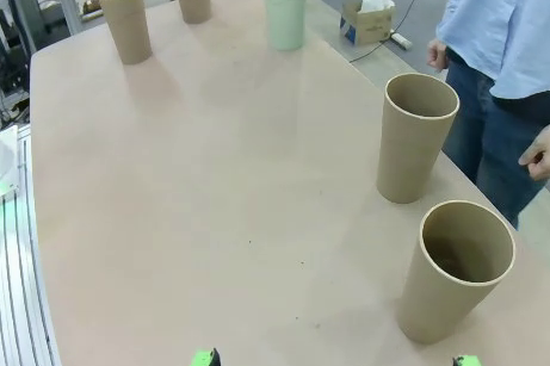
How wide must the gripper open to fit around the tan cup located at (415, 146), in centimetres?
7.3 centimeters
Which is at a greater distance from the camera, the brown cup located at (121, 0) or the tan cup located at (415, 146)?
the brown cup
